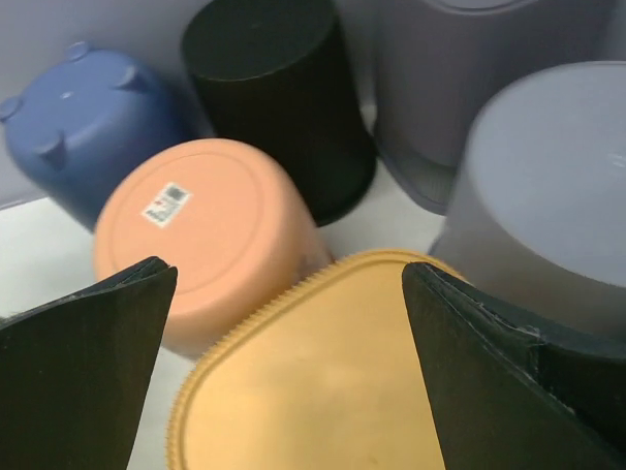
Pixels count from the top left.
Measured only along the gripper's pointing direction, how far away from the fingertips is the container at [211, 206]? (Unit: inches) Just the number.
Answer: 6.5
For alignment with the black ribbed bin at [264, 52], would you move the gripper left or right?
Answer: left
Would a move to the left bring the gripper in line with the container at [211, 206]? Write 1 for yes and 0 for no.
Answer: 1
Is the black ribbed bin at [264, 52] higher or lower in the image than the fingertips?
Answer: higher
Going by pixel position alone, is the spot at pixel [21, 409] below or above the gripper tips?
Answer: below
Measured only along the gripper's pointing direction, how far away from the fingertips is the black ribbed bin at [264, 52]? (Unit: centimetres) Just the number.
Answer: 32.7
